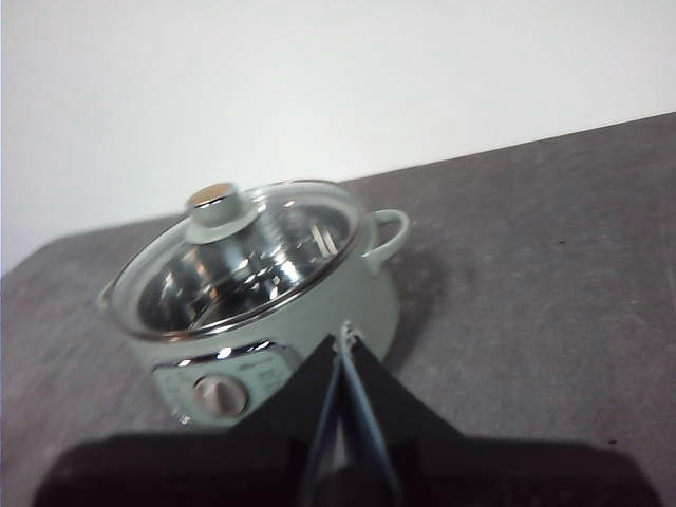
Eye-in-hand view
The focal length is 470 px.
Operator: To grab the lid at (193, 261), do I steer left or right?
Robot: Left.
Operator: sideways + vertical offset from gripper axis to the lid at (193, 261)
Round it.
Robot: Left: 6 in, then down: 5 in.
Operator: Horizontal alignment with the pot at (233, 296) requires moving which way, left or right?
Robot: Left.
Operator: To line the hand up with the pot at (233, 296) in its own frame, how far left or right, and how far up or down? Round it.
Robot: Left: 5 in, then down: 7 in.
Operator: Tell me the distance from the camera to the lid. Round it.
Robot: 20 in.
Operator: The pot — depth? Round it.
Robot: 21 in.
